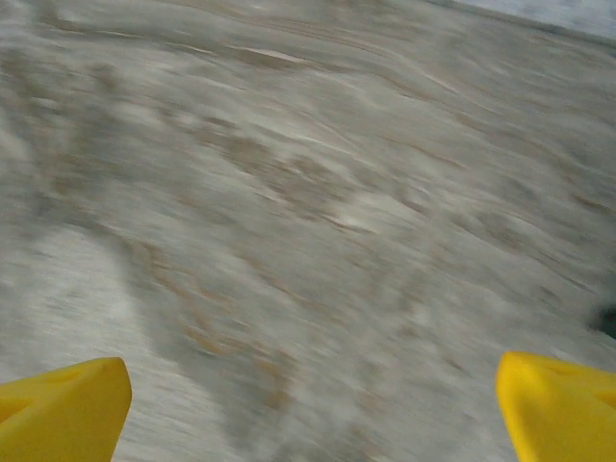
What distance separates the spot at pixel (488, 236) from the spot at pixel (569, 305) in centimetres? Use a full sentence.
Measured point to point, the spot at pixel (488, 236) and the spot at pixel (569, 305) are 6.5 centimetres apart.

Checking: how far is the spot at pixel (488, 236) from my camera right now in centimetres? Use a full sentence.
Judging by eye, the spot at pixel (488, 236) is 25.4 centimetres from the camera.

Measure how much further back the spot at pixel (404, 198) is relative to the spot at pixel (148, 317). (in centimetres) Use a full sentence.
How much farther the spot at pixel (404, 198) is than the spot at pixel (148, 317) from the camera: 5.4 centimetres.

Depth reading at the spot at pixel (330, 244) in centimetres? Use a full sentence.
Along the camera's viewing axis, the spot at pixel (330, 244) is 23.7 centimetres out.

